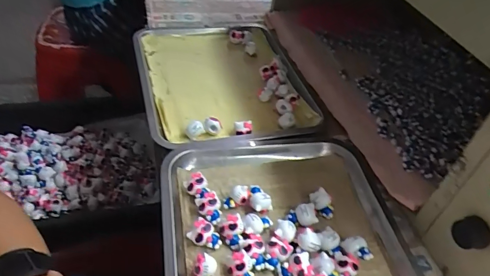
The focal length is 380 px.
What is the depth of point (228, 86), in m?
0.617
